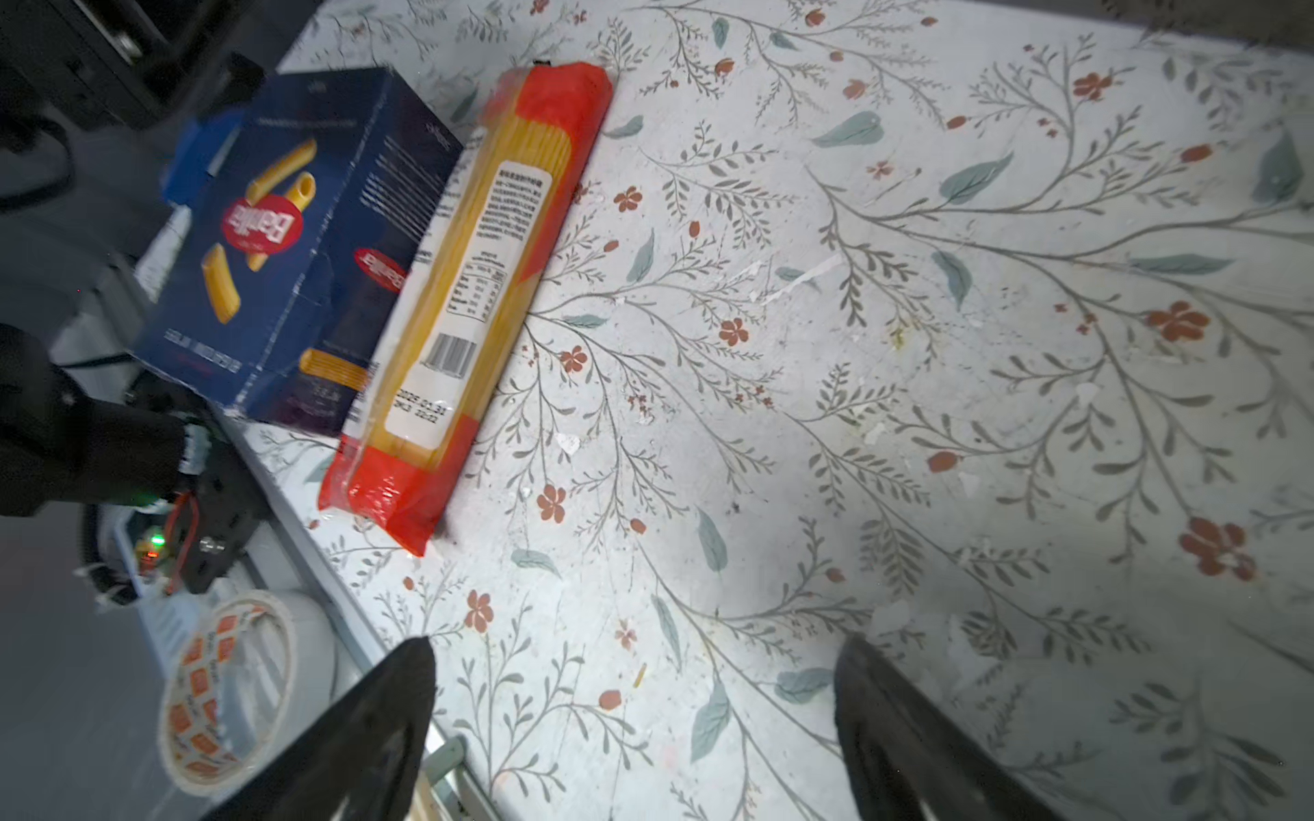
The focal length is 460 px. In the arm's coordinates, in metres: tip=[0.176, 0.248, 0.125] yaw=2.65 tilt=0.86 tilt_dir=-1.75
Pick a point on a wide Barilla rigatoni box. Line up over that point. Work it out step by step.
Wide Barilla rigatoni box: at (280, 292)
Going straight down, the gripper lands at: (718, 615)
Gap right in the picture ~ -0.215 m
Gap up in the picture ~ 0.150 m
Picture right, in the arm's axes = (cos(yaw), sin(yaw)) = (cos(2.65), sin(2.65)) = (-0.882, 0.472)
Picture up, in the arm's axes = (-sin(yaw), cos(yaw)) = (-0.472, -0.882)
Move = gap right * picture right + gap up * picture up = -0.215 * (-0.882, 0.472) + 0.150 * (-0.472, -0.882) = (0.119, -0.234) m
Goal = tip + move = (0.176, 0.248) + (0.119, -0.234) = (0.295, 0.014) m
Length of the move = sqrt(0.119**2 + (-0.234)**2) = 0.263 m
Lined up before moving (within 0.02 m)? 0.263 >= 0.02, so no
